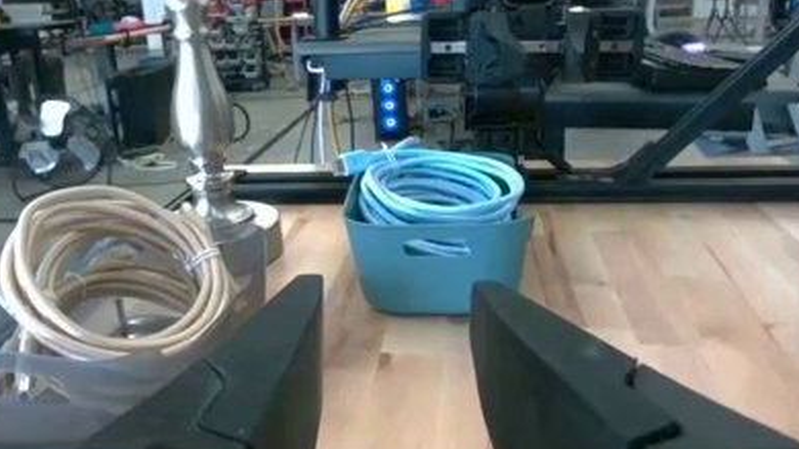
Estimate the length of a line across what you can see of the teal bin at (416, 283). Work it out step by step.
Real size ≈ 11.9 cm
Opposite edges: (352, 242), (518, 277)
Size in the image = √((518 − 352)² + (277 − 242)²) = 170 px
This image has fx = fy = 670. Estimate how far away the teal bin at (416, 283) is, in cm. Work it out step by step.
Distance = focal length × real size / size in the image = 670 × 11.9 / 170 = 46.9 cm
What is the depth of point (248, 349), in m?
0.078
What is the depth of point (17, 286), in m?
0.390
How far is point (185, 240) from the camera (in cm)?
49.3
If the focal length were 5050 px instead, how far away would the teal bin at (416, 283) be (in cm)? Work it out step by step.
Distance = focal length × real size / size in the image = 5050 × 11.9 / 170 = 353.5 cm
